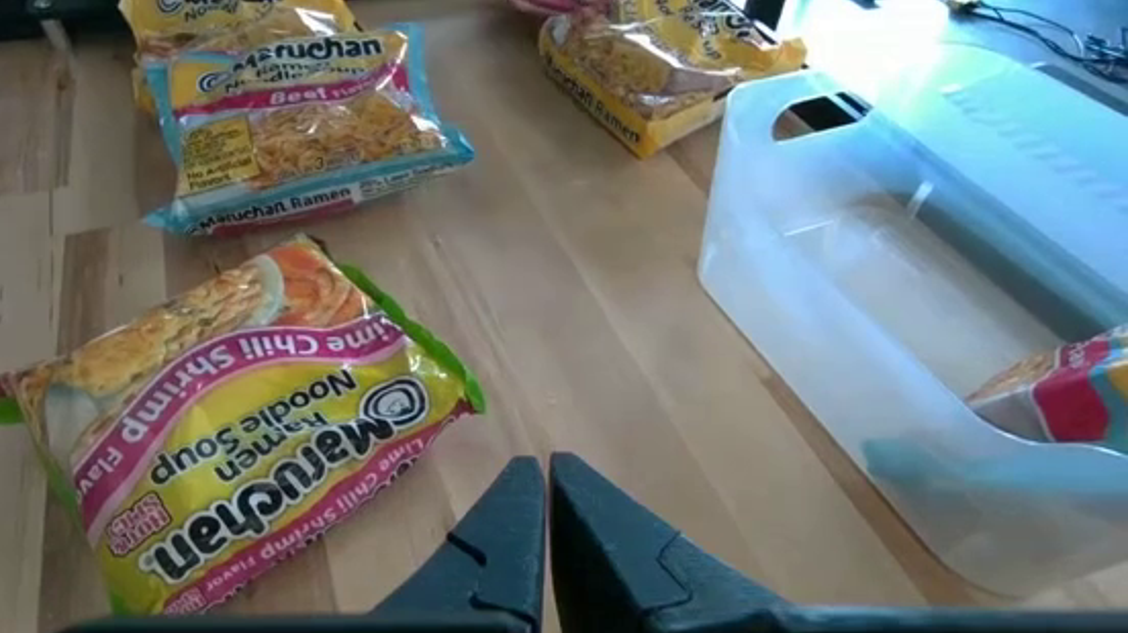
The lime chili shrimp packet at [225, 423] is roughly 0.125 m across.
The estimated depth of the lime chili shrimp packet at [225, 423] from the camera is 0.210 m.
The straight-line distance between the lime chili shrimp packet at [225, 423] and the yellow Maruchan packet at [648, 58] is 0.289 m.
